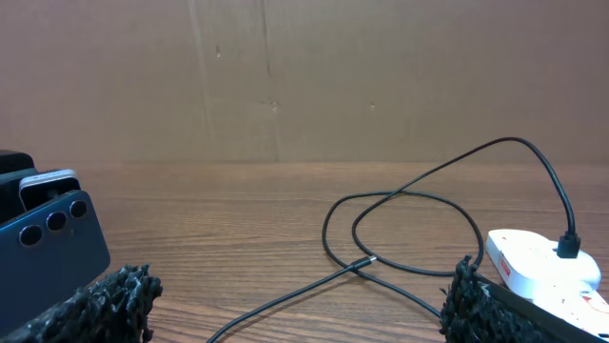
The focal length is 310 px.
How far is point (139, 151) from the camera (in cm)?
72.1
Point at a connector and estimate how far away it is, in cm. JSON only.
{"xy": [569, 242], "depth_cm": 26.2}
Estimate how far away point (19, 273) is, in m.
0.197
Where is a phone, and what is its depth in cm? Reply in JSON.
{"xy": [43, 186], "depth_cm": 26.4}
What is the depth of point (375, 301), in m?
0.313
